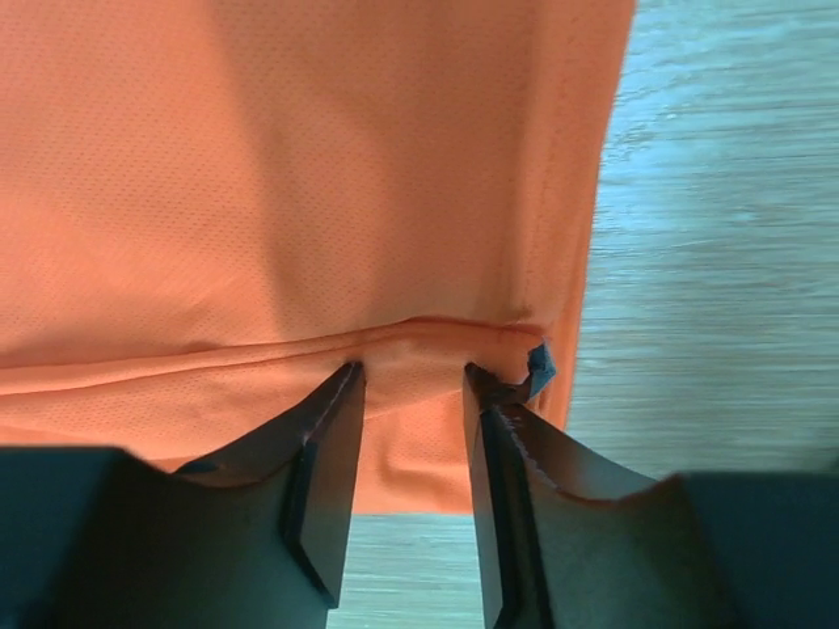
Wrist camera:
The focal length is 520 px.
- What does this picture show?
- A dark two-fingered gripper is held over a folded orange cloth lying on a pale, wood-grained surface.
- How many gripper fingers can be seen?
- Two
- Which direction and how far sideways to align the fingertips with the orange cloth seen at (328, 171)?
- Left: 0.7 in
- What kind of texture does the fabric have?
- Tiny dots, like a fine mesh
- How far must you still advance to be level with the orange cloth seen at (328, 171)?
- 0.8 in
